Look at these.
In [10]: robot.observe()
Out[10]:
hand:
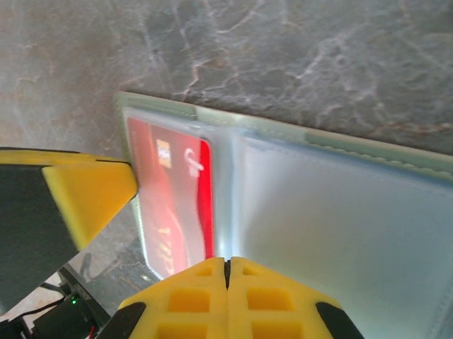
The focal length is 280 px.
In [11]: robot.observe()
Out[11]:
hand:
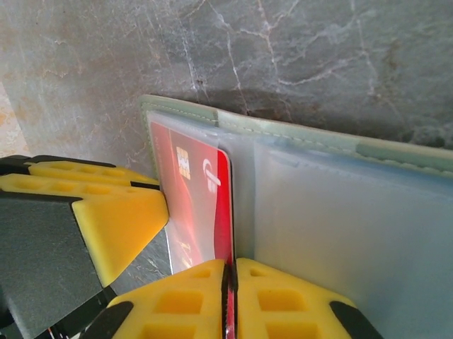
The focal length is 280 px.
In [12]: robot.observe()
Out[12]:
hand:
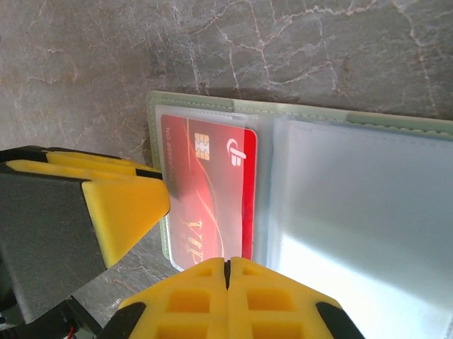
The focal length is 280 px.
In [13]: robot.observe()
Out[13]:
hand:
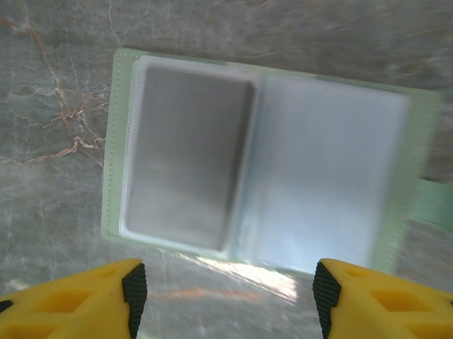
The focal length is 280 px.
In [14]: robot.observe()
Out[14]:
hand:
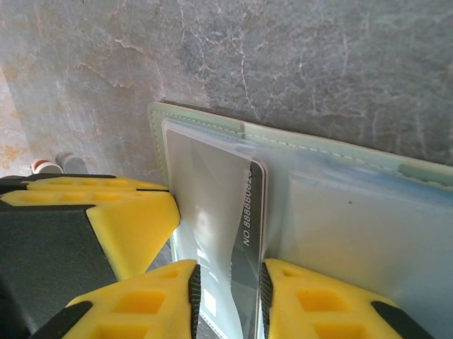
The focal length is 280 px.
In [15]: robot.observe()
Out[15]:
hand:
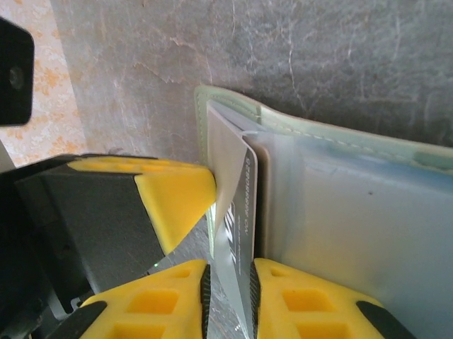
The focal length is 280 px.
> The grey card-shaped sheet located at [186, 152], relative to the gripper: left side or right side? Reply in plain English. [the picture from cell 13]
Left.
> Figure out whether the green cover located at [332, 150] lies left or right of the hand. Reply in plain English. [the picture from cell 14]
Confirmed: right.
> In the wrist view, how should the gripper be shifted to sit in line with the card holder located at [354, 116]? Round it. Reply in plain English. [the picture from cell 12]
The move is 2 inches to the right and 2 inches up.
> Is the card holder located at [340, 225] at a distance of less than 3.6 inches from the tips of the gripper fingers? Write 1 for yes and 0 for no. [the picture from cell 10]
1
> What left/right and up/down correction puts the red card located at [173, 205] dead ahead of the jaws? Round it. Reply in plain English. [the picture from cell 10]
Just 1 inch to the left and 0 inches up.
